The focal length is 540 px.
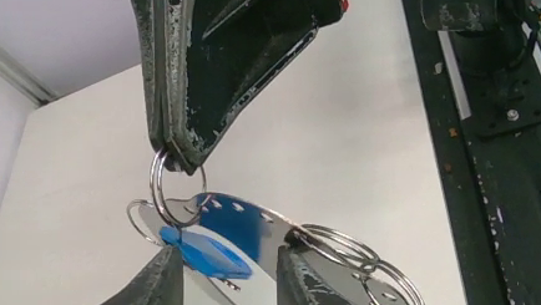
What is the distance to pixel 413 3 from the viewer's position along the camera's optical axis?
0.703m

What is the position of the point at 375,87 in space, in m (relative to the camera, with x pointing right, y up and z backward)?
(0.124, 0.076, -0.654)

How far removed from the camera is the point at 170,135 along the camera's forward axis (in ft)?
0.469

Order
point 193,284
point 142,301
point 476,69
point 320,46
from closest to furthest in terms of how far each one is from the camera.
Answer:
point 142,301, point 476,69, point 193,284, point 320,46

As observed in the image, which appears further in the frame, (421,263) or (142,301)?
(421,263)

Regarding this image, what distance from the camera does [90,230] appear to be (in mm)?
745

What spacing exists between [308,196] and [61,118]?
21.41 inches

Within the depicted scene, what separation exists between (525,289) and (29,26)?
2.825 ft

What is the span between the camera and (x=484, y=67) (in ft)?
1.864

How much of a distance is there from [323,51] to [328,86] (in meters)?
0.064

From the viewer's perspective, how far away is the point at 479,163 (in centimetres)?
53.4

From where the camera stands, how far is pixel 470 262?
1.621 ft

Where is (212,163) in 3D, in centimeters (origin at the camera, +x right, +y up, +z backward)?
(-7.8, -1.6, -70.8)

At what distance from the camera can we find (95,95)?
3.070 ft

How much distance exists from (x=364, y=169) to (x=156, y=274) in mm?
495

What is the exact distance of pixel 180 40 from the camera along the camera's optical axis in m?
0.149

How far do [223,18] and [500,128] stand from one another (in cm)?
44.0

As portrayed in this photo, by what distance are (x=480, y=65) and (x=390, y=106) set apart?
4.14 inches

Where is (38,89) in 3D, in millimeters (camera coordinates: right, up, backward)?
(-457, 125, -1032)

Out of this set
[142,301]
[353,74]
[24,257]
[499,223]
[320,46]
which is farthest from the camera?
[24,257]

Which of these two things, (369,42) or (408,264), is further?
(369,42)

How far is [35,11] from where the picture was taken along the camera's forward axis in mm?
903

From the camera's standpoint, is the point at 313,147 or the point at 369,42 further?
the point at 369,42
